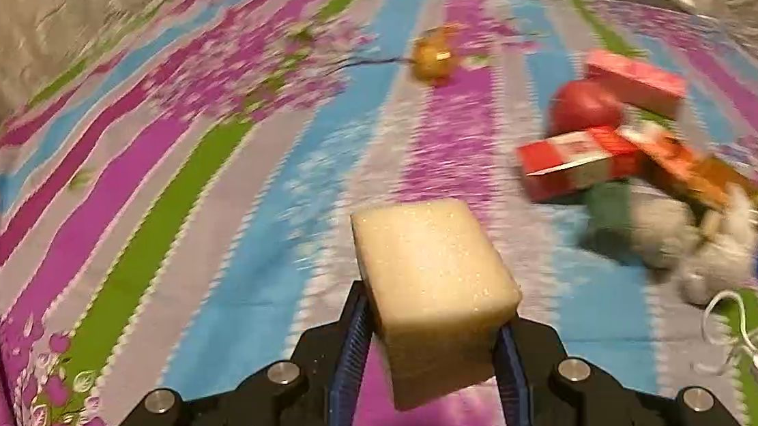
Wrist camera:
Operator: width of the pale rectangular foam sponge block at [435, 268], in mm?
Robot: Roughly 32 mm.
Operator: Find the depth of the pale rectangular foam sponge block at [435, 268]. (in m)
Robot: Roughly 0.093 m.
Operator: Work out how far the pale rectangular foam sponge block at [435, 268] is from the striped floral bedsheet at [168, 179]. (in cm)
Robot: Roughly 34.3 cm.
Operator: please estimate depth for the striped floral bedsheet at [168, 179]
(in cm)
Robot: Roughly 33.2 cm.
